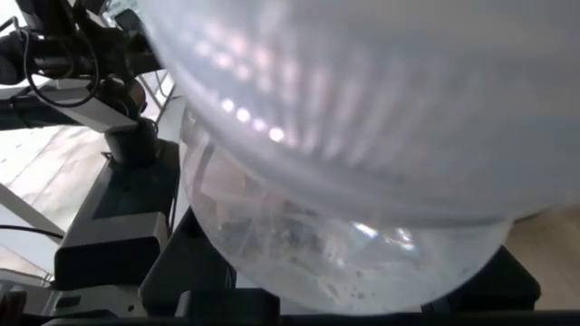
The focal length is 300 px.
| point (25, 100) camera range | 0.422 m |
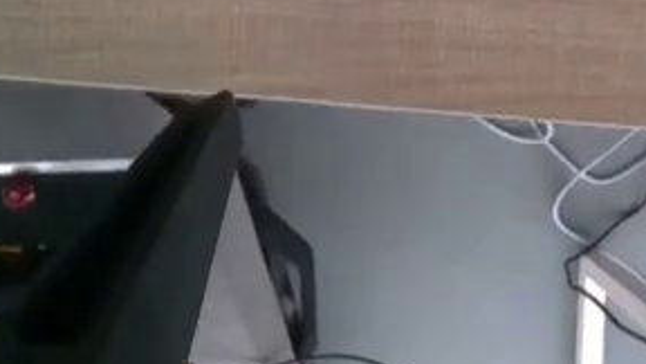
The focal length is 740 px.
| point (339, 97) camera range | 0.319 m |
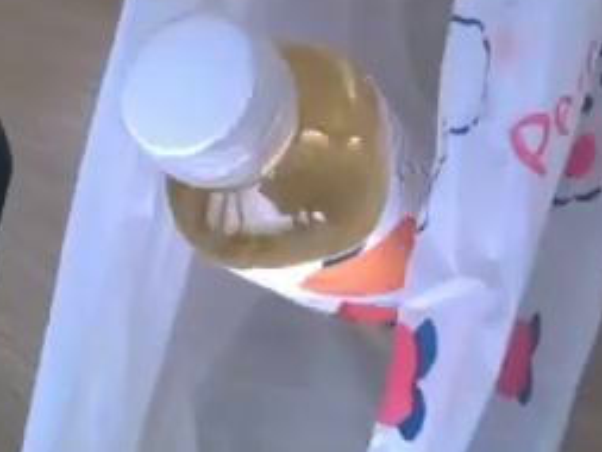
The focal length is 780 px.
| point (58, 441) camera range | 0.254 m |
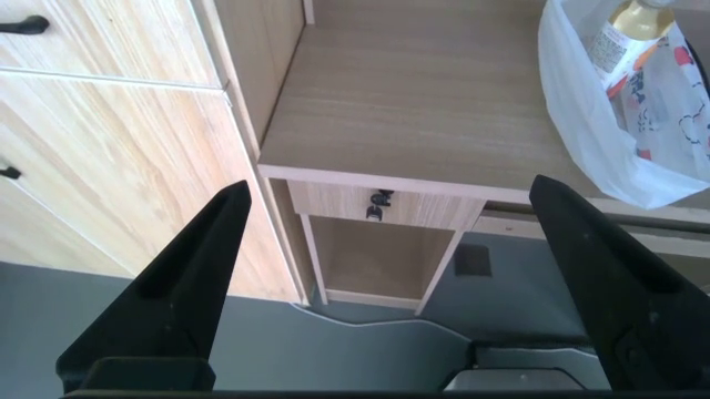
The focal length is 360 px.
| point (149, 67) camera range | 0.379 m |
